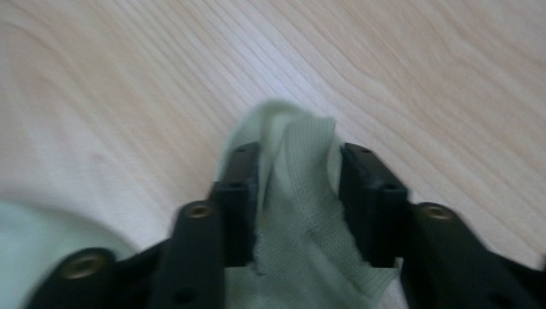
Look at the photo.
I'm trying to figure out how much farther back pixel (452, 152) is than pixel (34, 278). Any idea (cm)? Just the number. 5.2
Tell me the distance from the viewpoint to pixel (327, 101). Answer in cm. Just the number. 14.3
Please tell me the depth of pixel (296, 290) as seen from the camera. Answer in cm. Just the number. 9.8
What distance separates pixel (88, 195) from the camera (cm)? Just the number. 11.9
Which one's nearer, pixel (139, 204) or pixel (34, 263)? pixel (34, 263)
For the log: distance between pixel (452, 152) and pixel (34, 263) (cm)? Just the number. 17.6
